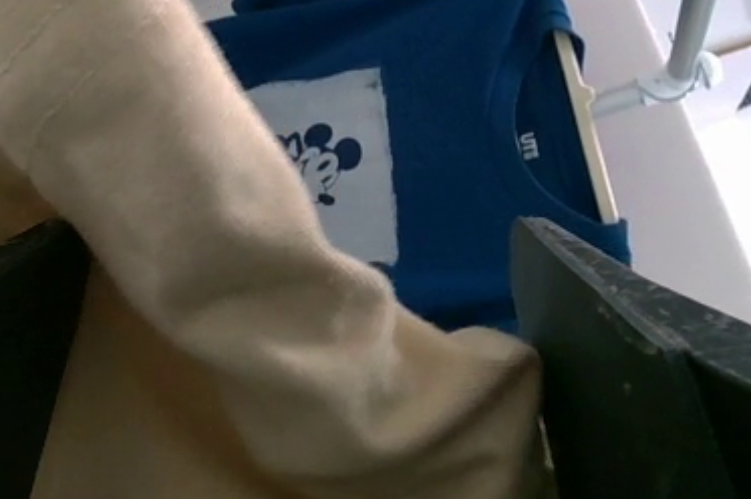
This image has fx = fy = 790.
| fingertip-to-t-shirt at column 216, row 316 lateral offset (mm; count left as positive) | 8 |
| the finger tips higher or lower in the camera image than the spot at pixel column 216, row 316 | higher |
